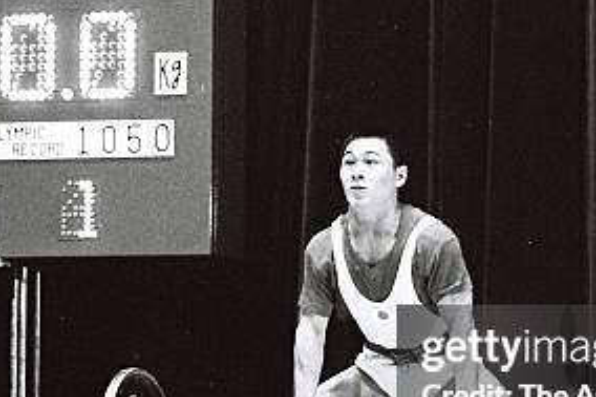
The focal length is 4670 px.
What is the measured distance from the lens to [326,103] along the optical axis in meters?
12.9

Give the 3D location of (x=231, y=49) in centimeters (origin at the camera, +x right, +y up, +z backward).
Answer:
(-17, 38, -1183)

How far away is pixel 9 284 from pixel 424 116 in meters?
1.41

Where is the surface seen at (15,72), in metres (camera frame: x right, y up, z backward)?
(-0.71, 0.32, -11.70)

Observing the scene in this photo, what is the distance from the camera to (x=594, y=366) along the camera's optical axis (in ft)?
40.7

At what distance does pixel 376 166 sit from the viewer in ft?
38.4

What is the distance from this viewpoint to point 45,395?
1338cm

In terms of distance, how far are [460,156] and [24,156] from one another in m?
1.58

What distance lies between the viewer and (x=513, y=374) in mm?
12476

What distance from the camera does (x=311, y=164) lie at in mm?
12843

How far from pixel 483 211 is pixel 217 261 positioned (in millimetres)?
859

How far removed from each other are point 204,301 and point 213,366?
0.19 meters

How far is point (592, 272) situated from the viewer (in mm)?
12274

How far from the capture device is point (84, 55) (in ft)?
38.2

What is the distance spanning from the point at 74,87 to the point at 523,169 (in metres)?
1.53

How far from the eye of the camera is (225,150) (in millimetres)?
11644

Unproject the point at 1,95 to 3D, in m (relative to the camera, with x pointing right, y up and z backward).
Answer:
(-0.74, 0.26, -11.68)

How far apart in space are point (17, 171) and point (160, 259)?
0.87 metres
